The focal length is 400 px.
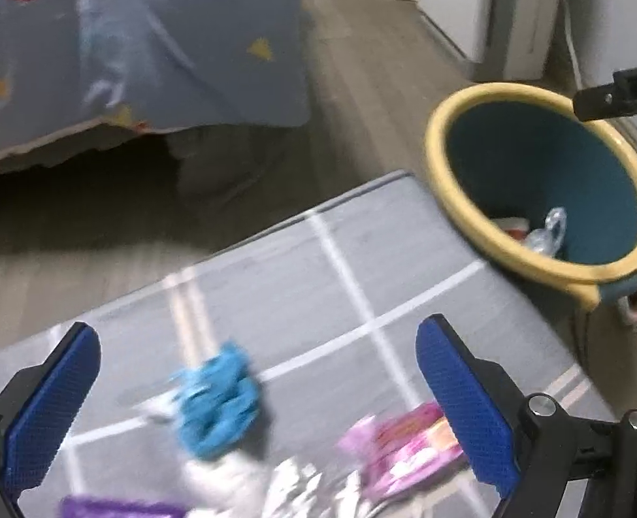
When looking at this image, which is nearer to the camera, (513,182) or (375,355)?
(375,355)

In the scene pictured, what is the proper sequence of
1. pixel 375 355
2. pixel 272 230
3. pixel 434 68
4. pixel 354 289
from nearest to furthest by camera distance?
pixel 375 355, pixel 354 289, pixel 272 230, pixel 434 68

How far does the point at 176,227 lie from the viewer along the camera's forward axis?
636 mm

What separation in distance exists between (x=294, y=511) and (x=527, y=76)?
102.0cm

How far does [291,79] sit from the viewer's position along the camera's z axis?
481 mm

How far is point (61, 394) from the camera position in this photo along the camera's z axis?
0.079 metres

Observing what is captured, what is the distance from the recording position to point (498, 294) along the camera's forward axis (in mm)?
291

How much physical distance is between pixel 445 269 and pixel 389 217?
6.7 centimetres

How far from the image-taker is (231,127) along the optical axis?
577 mm

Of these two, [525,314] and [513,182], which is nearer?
[525,314]

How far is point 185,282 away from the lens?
0.313 meters

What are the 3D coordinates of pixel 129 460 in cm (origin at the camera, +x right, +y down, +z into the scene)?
(-12.6, 14.7, 23.6)

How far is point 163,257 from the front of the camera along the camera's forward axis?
60.4 centimetres

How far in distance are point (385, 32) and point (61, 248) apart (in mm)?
984

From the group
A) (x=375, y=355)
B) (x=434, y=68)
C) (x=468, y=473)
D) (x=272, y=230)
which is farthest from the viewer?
(x=434, y=68)

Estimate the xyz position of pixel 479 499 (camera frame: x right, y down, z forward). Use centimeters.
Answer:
(11.0, 15.8, 21.4)

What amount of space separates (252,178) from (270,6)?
31.7 centimetres

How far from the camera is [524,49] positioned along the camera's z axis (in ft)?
2.526

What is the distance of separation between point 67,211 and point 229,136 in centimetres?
37.0

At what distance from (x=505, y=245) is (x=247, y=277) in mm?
200

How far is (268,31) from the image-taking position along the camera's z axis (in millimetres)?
422

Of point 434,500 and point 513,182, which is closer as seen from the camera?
point 434,500

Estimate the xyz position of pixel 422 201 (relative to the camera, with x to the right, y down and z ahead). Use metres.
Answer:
(0.092, -0.048, 0.343)
